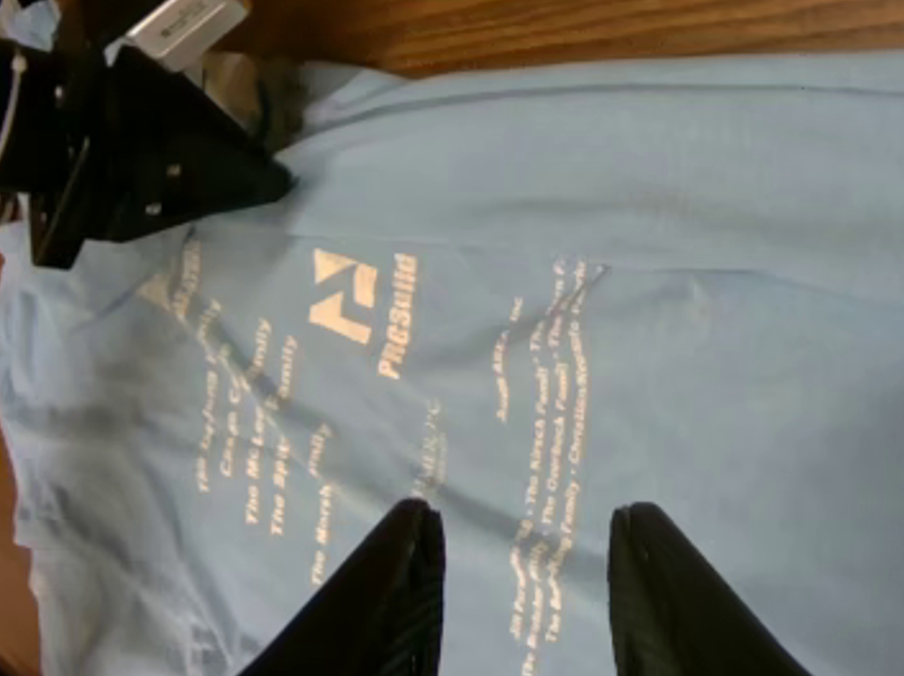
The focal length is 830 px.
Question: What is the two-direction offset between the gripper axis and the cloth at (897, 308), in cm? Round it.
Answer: Right 11 cm; down 5 cm

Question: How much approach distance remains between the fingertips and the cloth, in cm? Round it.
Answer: ~15 cm

